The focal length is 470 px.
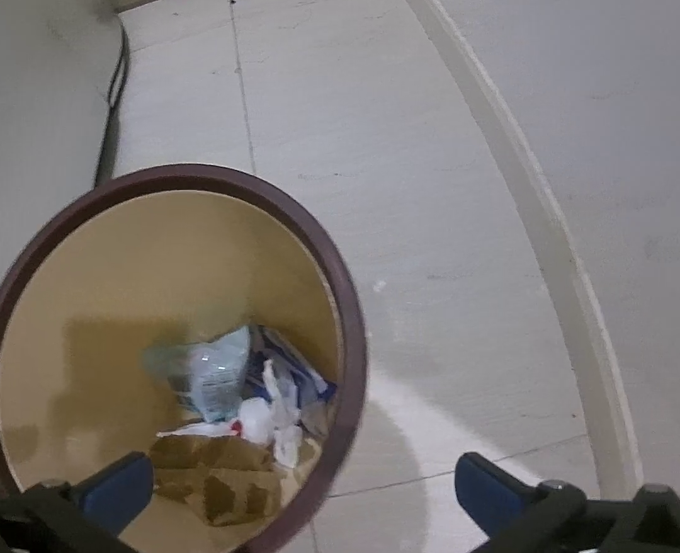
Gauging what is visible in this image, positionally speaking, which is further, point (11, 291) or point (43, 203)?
point (43, 203)

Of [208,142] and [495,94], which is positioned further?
[208,142]

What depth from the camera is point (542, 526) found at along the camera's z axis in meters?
0.068

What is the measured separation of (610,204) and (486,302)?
0.183 meters

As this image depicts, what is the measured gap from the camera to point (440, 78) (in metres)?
0.643

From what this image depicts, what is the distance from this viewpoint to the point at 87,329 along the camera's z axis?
0.328 meters

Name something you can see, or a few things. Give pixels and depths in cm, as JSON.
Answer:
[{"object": "tiled floor", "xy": [330, 111], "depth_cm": 62.7}]

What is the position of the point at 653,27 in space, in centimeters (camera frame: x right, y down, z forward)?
(21.6, -18.0, 23.5)

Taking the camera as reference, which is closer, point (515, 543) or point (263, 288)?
point (515, 543)

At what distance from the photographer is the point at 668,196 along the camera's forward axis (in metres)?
0.277

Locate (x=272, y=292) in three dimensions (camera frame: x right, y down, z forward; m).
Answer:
(-0.055, 0.013, 0.380)

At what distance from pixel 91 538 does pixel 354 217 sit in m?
0.508

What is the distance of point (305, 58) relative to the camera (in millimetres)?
679

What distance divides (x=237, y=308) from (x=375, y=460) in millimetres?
200

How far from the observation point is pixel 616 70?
0.297 meters

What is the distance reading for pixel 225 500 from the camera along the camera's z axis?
0.359m

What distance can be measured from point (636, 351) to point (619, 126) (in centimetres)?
19.2

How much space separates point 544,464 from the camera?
420 mm
